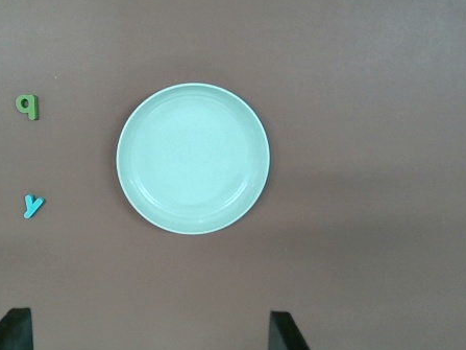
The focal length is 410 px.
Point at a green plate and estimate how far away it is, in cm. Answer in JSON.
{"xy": [193, 158], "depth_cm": 54.5}
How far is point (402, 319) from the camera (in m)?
0.608
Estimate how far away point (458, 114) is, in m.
0.547
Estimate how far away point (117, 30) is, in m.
0.513
